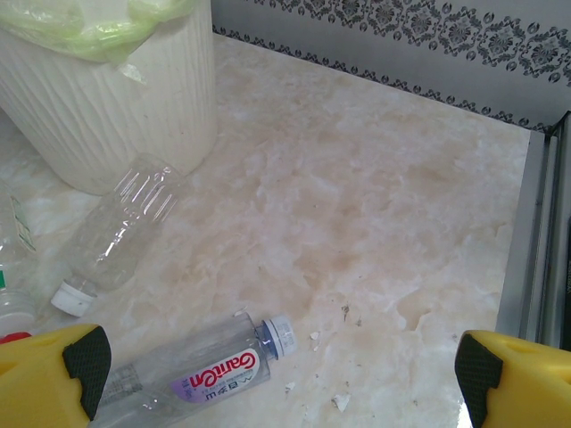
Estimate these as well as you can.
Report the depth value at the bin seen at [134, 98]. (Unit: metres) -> 0.312 m
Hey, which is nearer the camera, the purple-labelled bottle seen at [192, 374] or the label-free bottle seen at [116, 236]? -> the purple-labelled bottle
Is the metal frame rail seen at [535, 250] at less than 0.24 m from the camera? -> no
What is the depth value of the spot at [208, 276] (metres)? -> 0.351 m
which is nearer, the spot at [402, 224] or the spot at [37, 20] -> the spot at [37, 20]
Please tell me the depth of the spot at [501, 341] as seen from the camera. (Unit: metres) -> 0.082 m
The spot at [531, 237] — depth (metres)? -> 0.400 m
